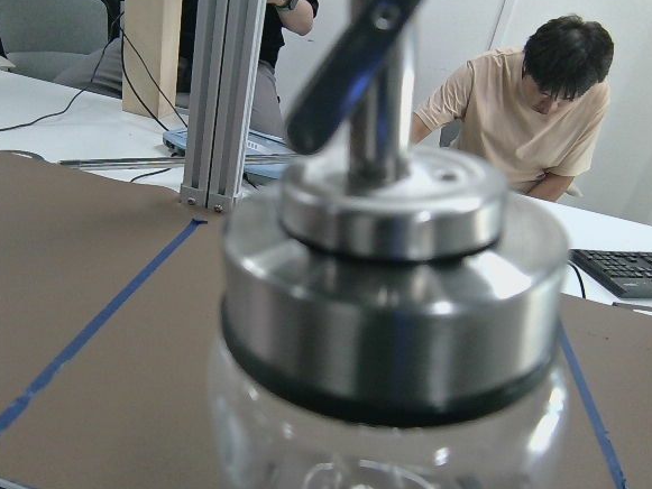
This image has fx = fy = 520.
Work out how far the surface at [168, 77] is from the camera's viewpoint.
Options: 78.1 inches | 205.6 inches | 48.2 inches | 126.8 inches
48.2 inches

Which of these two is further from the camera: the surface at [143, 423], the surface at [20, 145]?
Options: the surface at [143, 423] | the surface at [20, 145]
the surface at [20, 145]

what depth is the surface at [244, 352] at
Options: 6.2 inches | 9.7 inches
9.7 inches

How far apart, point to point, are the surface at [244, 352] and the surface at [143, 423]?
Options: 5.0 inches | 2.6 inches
5.0 inches

